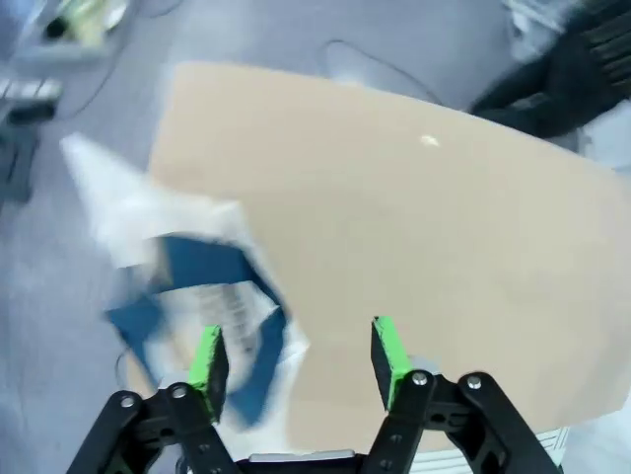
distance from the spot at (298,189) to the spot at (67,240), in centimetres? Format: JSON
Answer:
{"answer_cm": 143.1}
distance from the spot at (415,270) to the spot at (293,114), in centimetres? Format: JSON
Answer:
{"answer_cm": 30.7}
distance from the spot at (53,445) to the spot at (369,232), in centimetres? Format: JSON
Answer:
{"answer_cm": 210.9}
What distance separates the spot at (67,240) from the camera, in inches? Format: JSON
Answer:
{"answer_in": 55.0}
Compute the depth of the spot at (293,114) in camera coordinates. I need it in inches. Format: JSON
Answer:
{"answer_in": 20.5}
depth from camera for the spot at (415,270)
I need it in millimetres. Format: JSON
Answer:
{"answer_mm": 547}
